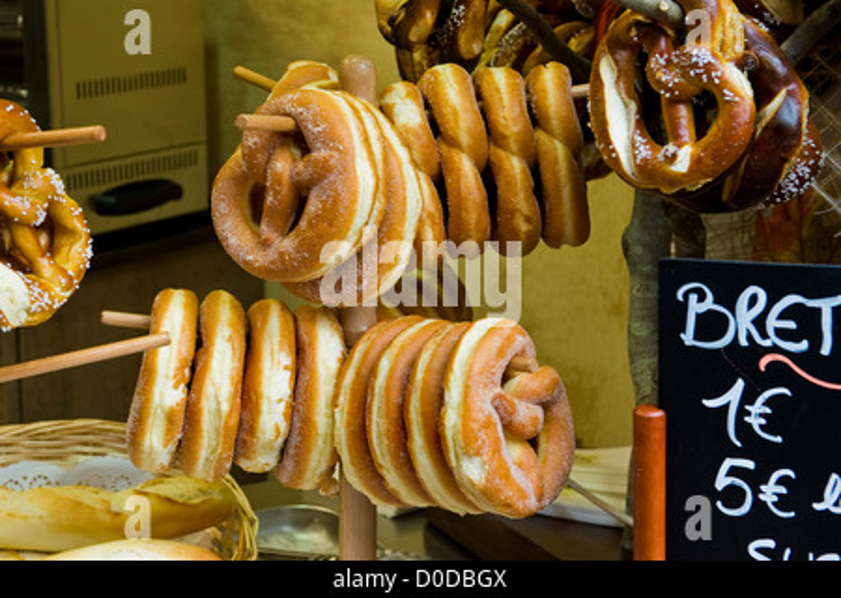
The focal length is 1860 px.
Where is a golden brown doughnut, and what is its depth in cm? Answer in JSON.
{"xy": [505, 423], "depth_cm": 131.4}
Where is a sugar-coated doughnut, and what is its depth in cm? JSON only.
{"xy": [432, 421], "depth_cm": 130.4}
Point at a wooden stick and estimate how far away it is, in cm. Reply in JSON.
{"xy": [649, 484], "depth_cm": 120.2}
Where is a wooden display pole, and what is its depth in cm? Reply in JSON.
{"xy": [354, 327], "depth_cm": 140.3}
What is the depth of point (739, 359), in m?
1.199
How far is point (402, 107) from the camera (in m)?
1.413
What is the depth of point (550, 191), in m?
1.437
